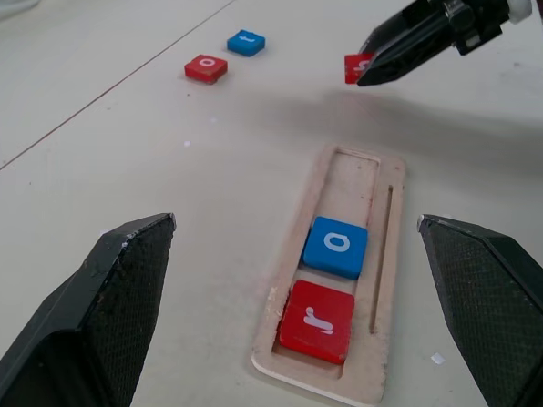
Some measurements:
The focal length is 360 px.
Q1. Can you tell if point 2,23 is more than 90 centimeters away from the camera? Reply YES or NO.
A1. NO

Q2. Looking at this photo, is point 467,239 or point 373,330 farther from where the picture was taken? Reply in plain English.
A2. Looks like point 373,330.

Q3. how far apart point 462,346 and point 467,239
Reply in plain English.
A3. Roughly 2.5 centimeters.

